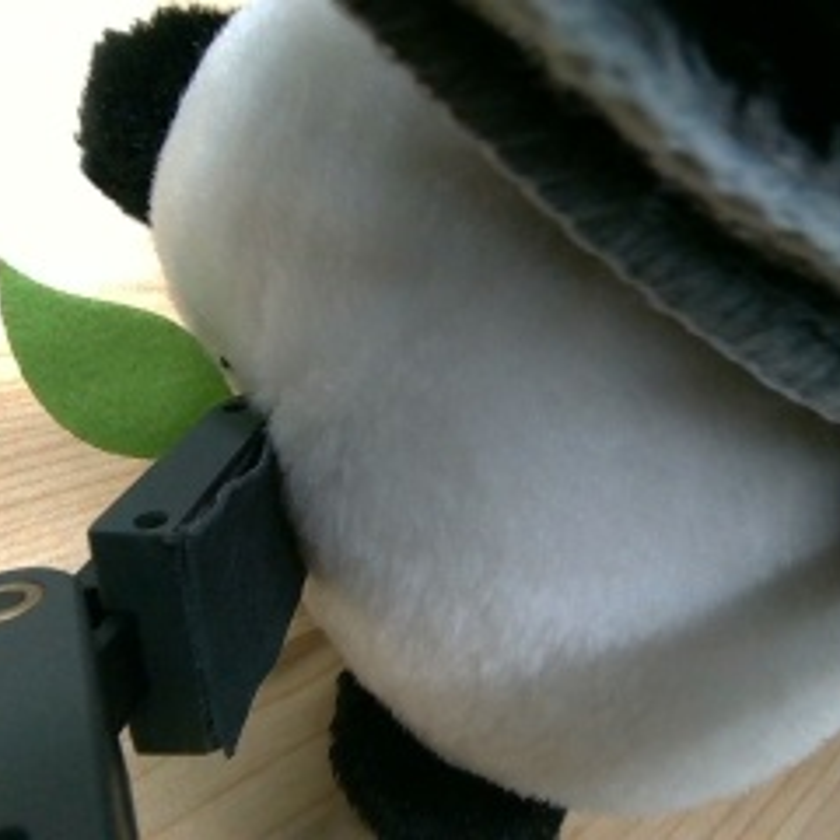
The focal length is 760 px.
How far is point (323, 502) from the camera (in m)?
0.084
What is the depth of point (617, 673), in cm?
8.0
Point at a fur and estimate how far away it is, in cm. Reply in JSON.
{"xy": [582, 516], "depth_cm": 7.6}
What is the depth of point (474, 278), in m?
0.074
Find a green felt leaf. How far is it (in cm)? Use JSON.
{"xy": [106, 337], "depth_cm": 12.1}
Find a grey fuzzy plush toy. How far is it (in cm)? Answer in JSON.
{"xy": [652, 376], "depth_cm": 7.2}
